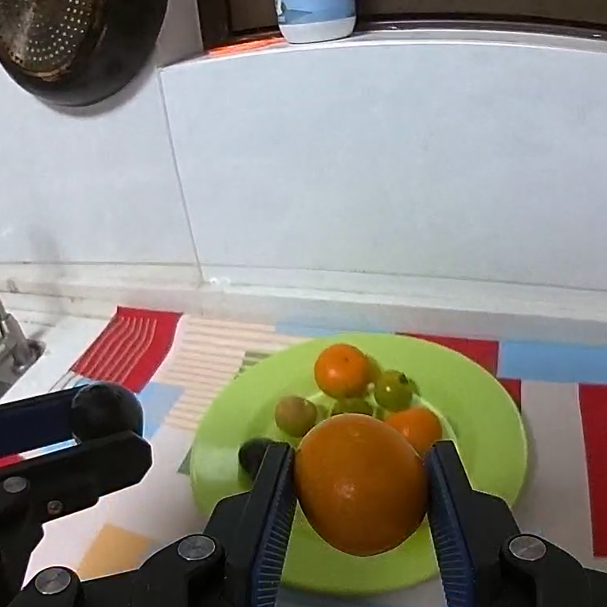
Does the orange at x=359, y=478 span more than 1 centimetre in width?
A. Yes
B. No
A. Yes
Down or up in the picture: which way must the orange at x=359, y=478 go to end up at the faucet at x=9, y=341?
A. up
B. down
A. up
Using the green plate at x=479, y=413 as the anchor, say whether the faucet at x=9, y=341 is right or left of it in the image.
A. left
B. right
A. left
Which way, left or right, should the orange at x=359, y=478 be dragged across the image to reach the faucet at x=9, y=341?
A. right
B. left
B. left
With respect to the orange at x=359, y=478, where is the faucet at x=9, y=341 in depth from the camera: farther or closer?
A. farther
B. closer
A. farther
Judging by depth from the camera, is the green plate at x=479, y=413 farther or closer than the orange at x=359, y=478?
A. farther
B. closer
A. farther
